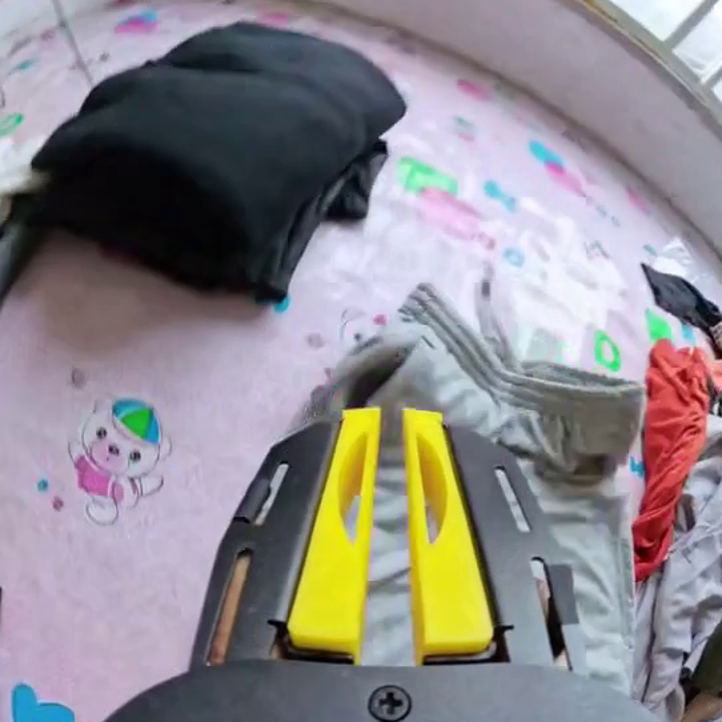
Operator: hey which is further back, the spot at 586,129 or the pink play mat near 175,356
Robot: spot at 586,129
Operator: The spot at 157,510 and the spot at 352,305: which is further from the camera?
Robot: spot at 352,305
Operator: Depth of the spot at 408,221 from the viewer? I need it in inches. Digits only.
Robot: 25.8
